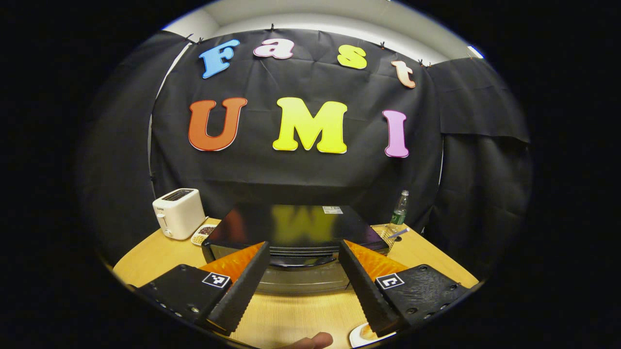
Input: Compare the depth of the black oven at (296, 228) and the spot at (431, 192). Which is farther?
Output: The spot at (431, 192) is further.
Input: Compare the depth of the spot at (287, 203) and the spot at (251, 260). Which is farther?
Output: The spot at (287, 203) is further.
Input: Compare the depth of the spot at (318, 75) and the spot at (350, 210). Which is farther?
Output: The spot at (318, 75) is further.
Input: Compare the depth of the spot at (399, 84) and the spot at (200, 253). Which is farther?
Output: The spot at (399, 84) is further.
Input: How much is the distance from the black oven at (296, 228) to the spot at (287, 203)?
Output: approx 15.9 in
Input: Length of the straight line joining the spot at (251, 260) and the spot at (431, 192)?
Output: Just about 41.2 in.
